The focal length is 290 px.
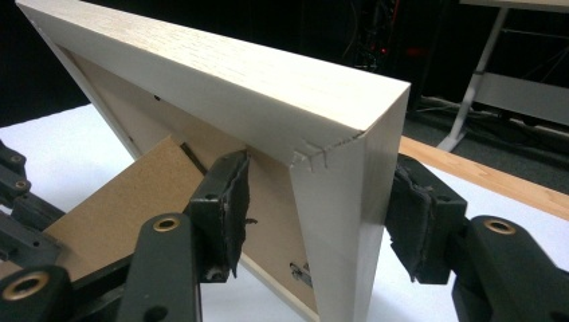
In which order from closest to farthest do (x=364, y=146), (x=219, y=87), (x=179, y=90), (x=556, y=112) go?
(x=364, y=146), (x=219, y=87), (x=179, y=90), (x=556, y=112)

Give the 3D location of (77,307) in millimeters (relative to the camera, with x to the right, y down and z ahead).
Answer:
(-45, 32, 63)

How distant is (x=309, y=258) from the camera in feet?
0.360

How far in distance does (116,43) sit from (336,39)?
1.457m

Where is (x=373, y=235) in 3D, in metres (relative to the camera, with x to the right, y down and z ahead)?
(0.028, 0.023, 0.091)

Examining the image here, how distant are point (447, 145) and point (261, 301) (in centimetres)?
159.4

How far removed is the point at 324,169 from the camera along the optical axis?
69 millimetres

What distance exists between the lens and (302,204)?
0.280ft

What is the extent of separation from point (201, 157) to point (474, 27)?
197.5 centimetres

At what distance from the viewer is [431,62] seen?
141.8 centimetres

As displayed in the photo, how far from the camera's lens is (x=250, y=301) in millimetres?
226

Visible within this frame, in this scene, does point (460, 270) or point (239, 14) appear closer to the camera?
point (460, 270)

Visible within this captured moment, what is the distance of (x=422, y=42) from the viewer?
174.6 cm

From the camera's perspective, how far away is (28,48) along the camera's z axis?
658 mm

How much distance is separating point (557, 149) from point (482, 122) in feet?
1.224

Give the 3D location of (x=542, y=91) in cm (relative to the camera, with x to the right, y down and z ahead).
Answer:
(118.2, -31.4, 132.2)

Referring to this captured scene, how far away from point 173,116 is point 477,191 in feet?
1.098

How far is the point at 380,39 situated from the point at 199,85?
2091mm

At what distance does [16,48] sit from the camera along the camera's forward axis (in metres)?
0.645

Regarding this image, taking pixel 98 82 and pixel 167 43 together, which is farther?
pixel 98 82

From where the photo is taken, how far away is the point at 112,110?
0.879ft

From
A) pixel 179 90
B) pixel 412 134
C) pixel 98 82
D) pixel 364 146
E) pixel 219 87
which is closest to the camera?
pixel 364 146

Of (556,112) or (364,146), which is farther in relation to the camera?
(556,112)
